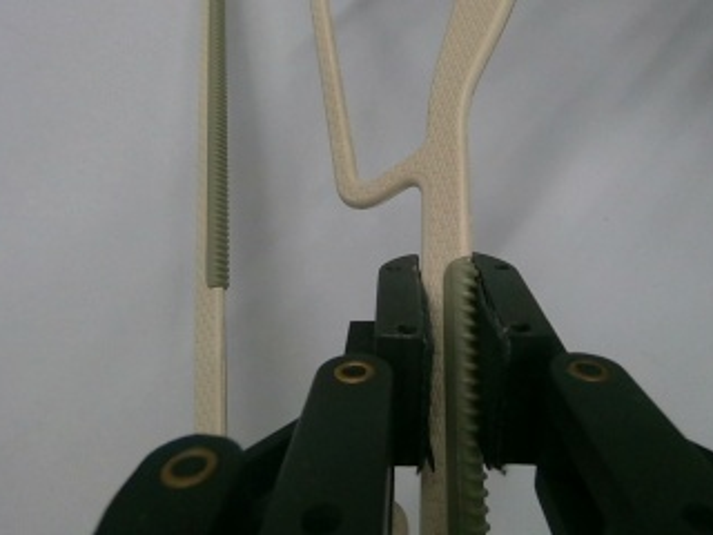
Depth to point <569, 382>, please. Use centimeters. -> 6.4cm
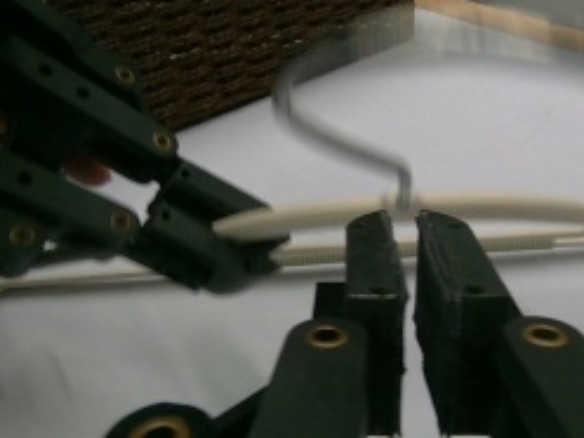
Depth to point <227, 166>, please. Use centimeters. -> 33.7cm
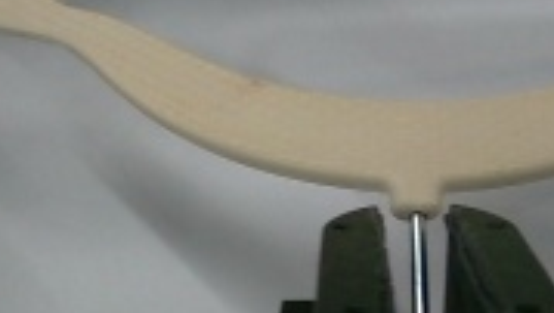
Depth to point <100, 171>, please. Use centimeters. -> 17.8cm
